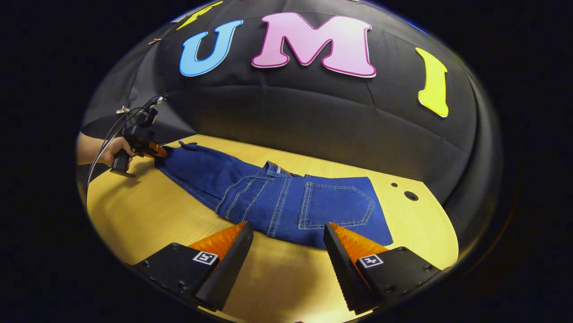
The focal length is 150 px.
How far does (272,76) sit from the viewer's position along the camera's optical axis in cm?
36.1

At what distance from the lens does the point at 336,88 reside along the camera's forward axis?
333 millimetres

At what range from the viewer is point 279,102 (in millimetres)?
414

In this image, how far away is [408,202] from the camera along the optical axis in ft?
0.94

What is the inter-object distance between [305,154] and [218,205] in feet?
1.20

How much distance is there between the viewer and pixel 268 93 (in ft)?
1.33

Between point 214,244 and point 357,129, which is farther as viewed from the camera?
point 357,129

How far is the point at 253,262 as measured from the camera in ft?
0.51

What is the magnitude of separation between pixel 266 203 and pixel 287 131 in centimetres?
31.4

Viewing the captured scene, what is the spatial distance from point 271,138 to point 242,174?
0.23 meters

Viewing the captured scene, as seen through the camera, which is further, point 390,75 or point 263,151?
point 263,151

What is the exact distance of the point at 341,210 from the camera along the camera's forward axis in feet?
0.76

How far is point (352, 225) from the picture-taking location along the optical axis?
203 millimetres

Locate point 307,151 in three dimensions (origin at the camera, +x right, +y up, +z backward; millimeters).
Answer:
(71, 55, -502)

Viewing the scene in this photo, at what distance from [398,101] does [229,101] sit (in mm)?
565

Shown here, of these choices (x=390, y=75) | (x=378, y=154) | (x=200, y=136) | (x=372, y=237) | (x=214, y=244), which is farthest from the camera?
(x=200, y=136)

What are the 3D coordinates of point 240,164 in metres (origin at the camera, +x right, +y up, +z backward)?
(-0.127, 0.002, -0.372)

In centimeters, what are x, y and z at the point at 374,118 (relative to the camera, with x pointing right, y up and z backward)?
(25.6, 15.5, -34.8)

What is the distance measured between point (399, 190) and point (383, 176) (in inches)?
3.65

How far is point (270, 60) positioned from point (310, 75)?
0.445ft

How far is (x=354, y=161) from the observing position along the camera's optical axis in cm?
46.1

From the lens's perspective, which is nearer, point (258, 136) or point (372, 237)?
point (372, 237)

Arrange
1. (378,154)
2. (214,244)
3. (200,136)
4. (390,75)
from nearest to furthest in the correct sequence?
(214,244) → (390,75) → (378,154) → (200,136)
